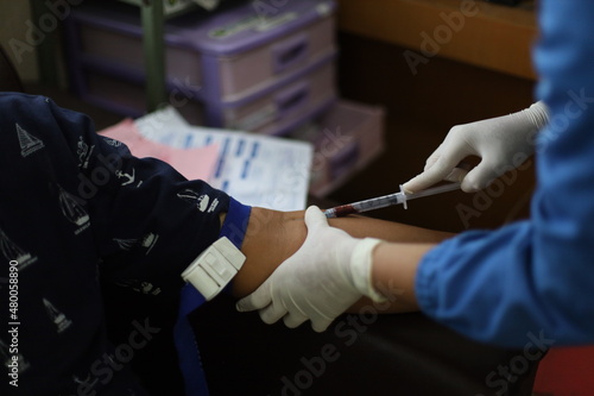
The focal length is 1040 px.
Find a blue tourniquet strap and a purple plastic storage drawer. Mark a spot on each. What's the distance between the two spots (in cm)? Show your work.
Blue tourniquet strap: at (195, 301), depth ~ 106.3 cm
Purple plastic storage drawer: at (221, 115), depth ~ 149.7 cm
Offset in the image plane ~ 22.3 cm
Depth offset = 149.7 - 106.3 = 43.4 cm
Straight-line distance = sqrt(offset in the image plane**2 + depth offset**2) = sqrt(22.3**2 + 43.4**2) = 48.8 cm
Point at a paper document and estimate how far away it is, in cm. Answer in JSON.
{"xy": [242, 159], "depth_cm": 140.9}
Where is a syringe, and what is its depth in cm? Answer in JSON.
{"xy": [386, 201], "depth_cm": 110.2}
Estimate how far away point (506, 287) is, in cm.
81.7
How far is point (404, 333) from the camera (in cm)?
104.1
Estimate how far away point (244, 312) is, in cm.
108.6
